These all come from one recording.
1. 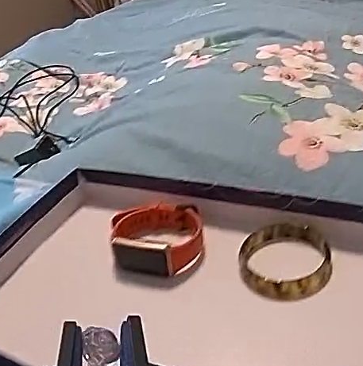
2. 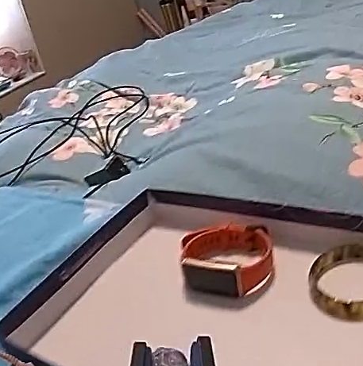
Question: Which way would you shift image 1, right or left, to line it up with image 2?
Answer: right

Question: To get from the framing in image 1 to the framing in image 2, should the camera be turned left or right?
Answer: left

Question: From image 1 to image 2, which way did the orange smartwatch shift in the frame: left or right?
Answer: right

